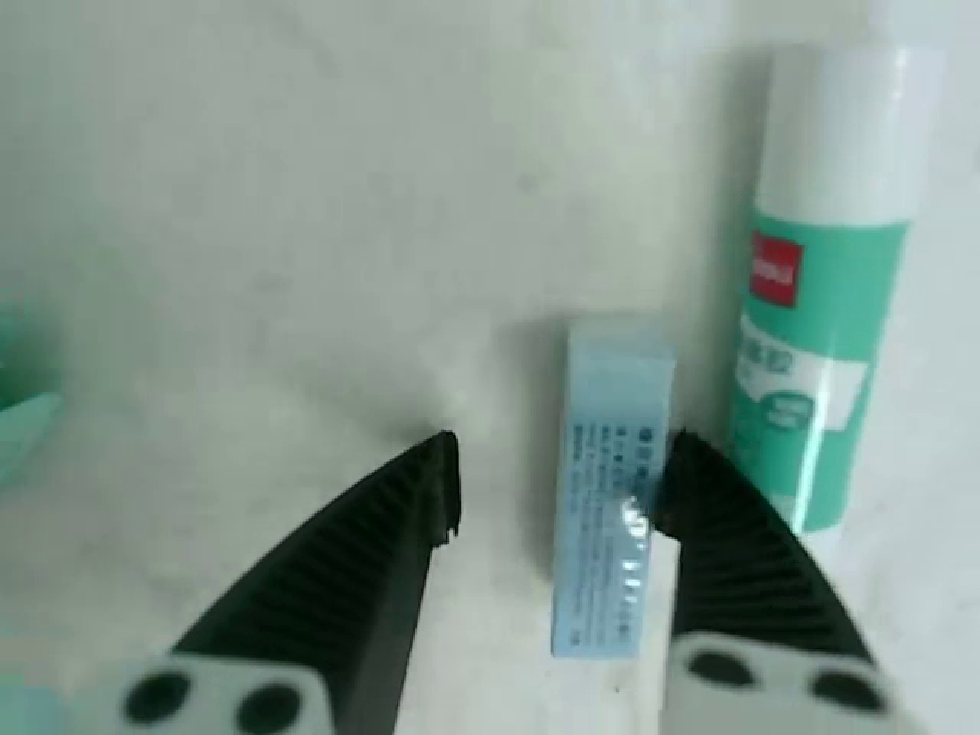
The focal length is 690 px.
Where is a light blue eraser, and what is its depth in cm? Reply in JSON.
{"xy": [613, 490], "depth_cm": 14.0}
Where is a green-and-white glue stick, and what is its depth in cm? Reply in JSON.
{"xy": [819, 307], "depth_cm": 12.1}
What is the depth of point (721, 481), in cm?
12.5
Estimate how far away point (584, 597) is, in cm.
15.1
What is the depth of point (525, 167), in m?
0.137
